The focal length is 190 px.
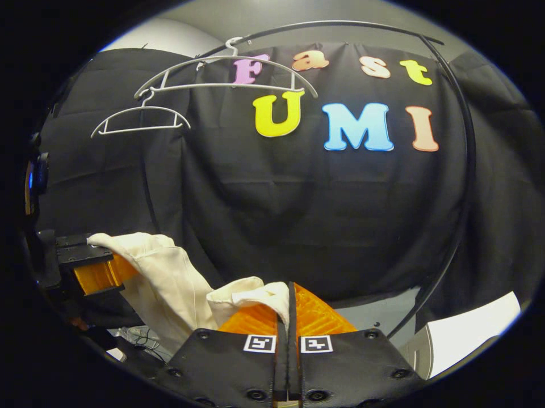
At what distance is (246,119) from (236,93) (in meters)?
0.262

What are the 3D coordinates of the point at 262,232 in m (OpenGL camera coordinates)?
(-0.054, -0.168, -0.949)

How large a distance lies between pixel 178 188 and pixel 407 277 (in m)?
1.587

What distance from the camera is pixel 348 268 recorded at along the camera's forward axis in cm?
87.0

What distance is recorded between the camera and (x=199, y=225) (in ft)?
3.430

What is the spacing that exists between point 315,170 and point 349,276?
68.8 cm

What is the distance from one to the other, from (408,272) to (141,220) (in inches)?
66.20

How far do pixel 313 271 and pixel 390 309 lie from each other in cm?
62.2

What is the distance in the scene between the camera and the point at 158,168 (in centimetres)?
92.0

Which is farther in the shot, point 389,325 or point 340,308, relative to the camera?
point 340,308

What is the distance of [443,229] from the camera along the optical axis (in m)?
0.632

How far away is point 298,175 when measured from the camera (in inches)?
33.04

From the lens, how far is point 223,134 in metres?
0.938

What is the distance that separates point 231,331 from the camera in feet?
0.232

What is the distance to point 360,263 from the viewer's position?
847 millimetres

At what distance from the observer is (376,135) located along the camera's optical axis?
0.680 meters

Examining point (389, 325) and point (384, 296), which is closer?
point (389, 325)

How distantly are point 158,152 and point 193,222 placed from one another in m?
0.551

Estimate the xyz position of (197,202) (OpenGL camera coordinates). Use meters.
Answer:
(-0.448, 0.012, -1.024)

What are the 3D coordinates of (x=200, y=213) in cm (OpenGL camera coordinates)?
(-43.7, -6.5, -103.1)
